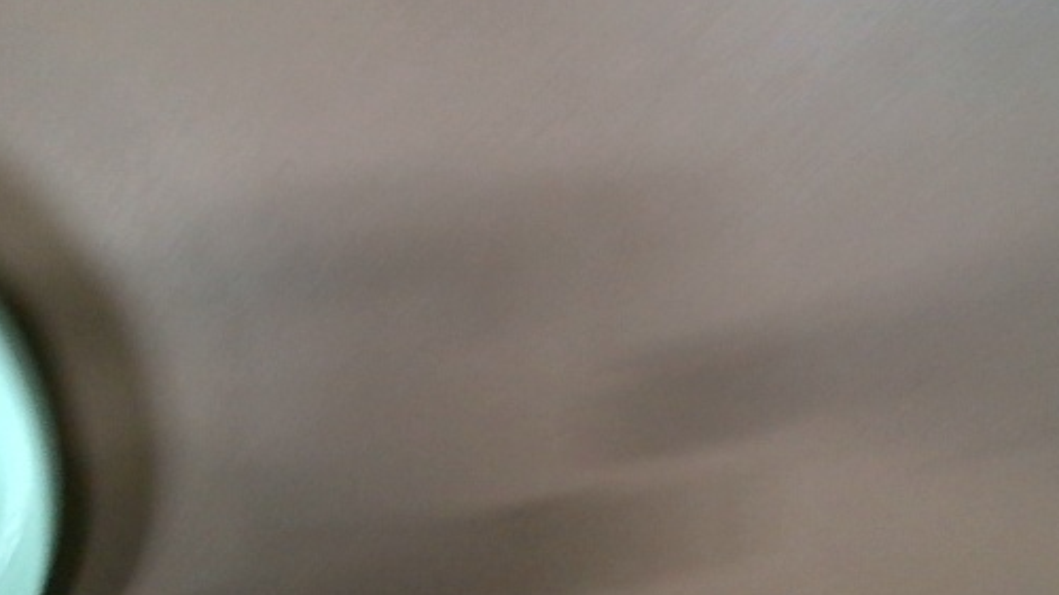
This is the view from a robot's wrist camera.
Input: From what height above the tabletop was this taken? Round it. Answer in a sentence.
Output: It's 22 cm up.
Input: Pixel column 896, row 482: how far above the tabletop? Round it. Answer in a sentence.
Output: It's 0 cm up.
